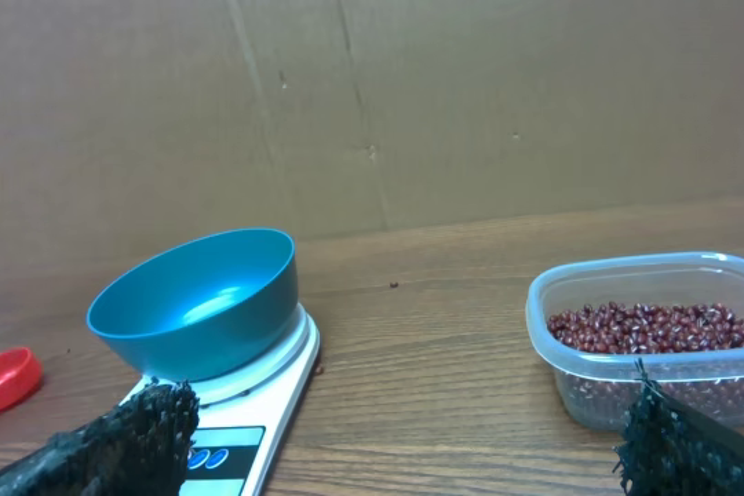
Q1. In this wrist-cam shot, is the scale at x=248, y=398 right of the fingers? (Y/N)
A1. N

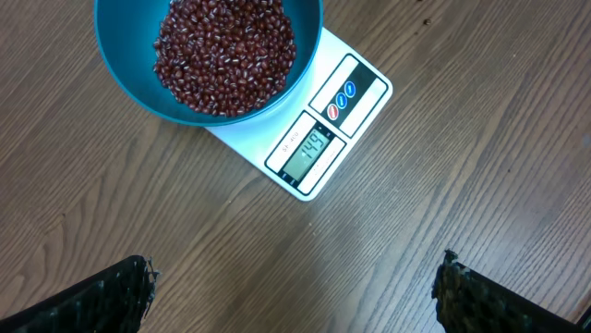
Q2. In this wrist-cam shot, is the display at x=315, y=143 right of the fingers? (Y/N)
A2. Y

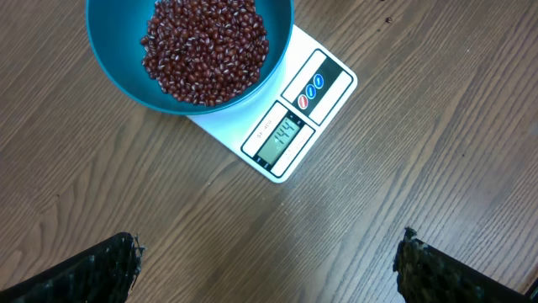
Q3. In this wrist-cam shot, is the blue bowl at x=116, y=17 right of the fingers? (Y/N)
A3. N

